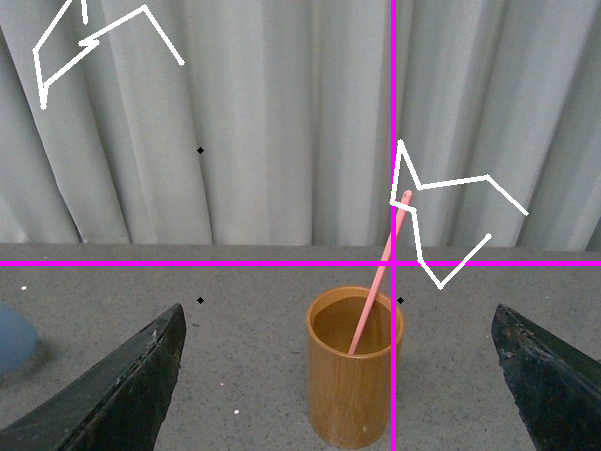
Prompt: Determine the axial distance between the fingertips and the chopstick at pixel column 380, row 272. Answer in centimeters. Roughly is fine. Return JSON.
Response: {"value_cm": 18}

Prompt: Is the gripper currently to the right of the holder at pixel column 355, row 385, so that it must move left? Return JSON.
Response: {"value": false}

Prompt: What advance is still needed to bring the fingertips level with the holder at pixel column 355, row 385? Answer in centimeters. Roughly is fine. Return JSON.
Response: {"value_cm": 12}

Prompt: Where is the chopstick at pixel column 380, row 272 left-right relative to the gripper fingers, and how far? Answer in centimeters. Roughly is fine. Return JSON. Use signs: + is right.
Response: {"right_cm": 6}

